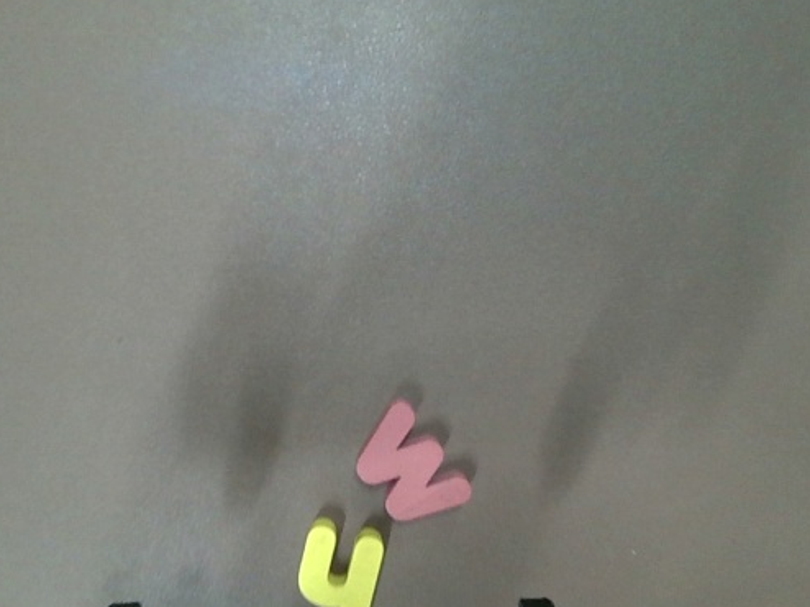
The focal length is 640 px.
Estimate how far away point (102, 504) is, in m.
0.191
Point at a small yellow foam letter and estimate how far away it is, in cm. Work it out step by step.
Pixel: (346, 593)
Edge pixels: (299, 570), (374, 588)
Apparent size = sqrt((374 - 299)^2 + (588 - 570)^2) = 77 px
Actual size ≈ 2.3 cm
Depth = focal length * actual size / apparent size = 640 * 2.3 / 77 = 19.1 cm
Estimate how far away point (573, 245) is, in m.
0.183
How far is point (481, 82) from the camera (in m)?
0.177
